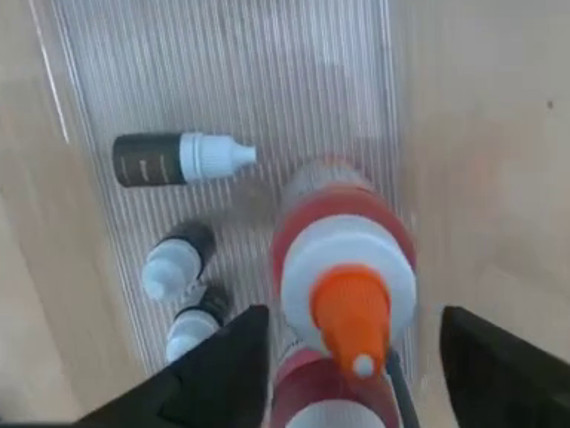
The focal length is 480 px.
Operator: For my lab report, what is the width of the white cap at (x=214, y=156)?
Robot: Roughly 0.6 inches.
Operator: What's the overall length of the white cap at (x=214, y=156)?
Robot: It's about 1.0 inches long.
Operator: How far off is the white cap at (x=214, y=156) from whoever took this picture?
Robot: About 6.5 inches from the camera.
